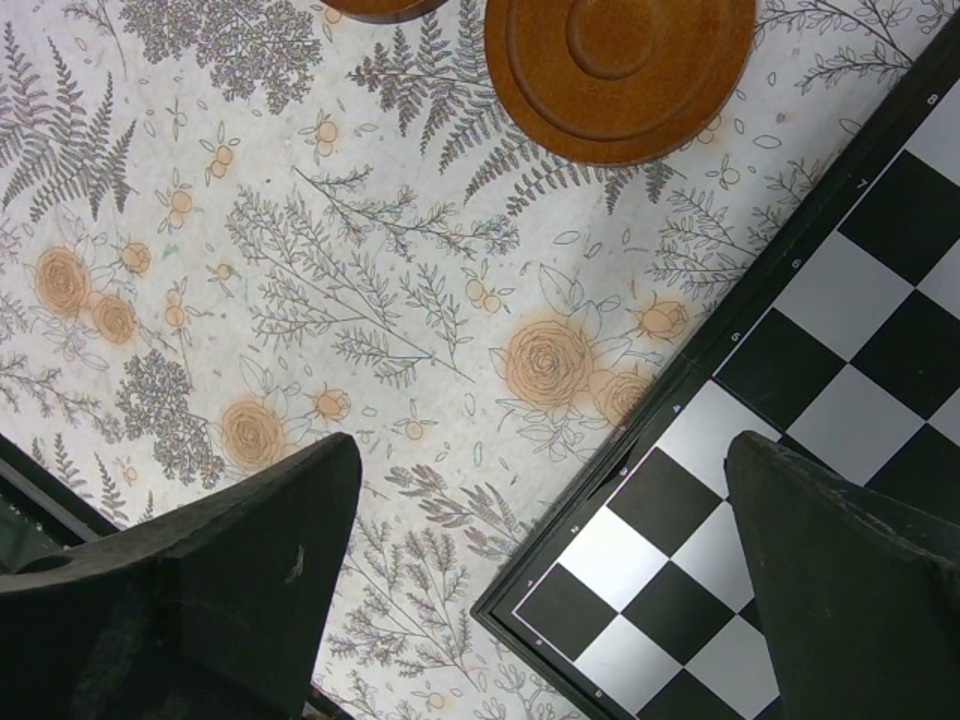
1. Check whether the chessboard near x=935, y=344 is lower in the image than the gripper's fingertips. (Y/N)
N
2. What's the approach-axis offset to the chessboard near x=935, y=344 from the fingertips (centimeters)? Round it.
Around 8 centimeters
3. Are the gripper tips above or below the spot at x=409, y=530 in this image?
Above
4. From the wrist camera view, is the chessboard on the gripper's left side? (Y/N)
N
